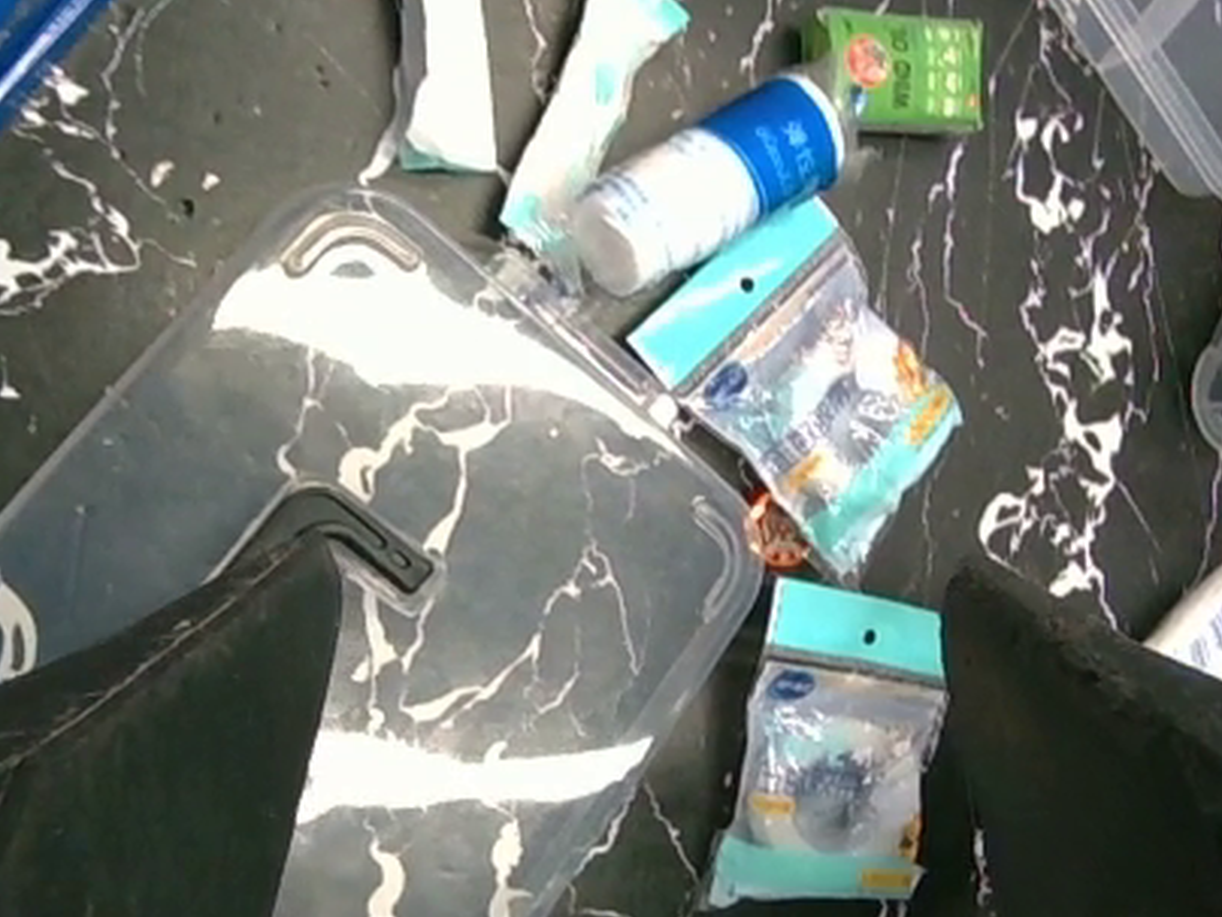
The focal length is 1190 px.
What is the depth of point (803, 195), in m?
0.339
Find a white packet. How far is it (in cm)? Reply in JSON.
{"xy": [630, 13], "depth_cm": 33.6}
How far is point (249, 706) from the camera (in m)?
0.119
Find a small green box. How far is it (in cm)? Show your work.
Pixel: (914, 71)
Edges: (893, 16), (893, 131)
Apparent size = 131 - 16 = 115 px
True size ≈ 3.4 cm
Distance from the camera = focal length · true size / apparent size = 1190 · 3.4 / 115 = 35.2 cm
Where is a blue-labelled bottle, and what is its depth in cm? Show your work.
Pixel: (778, 146)
Edges: (689, 131), (746, 232)
Apparent size = √((746 - 689)² + (232 - 131)²) = 116 px
True size ≈ 3.1 cm
Distance from the camera = focal length · true size / apparent size = 1190 · 3.1 / 116 = 31.8 cm
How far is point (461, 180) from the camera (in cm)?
32.7
